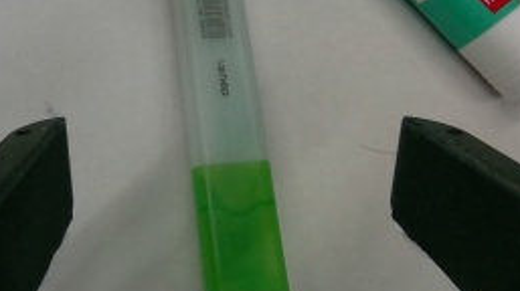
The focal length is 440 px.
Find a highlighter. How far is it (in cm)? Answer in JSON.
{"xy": [231, 174], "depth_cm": 13.1}
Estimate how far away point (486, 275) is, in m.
0.074
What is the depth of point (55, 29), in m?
0.156
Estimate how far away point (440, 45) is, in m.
0.172
